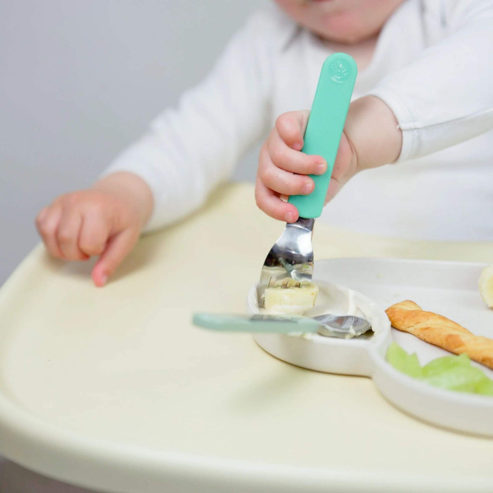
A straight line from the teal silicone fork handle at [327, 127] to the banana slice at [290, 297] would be 9 centimeters long.
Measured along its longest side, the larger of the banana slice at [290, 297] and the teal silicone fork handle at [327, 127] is the teal silicone fork handle.
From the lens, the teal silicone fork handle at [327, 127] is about 48 centimeters away.
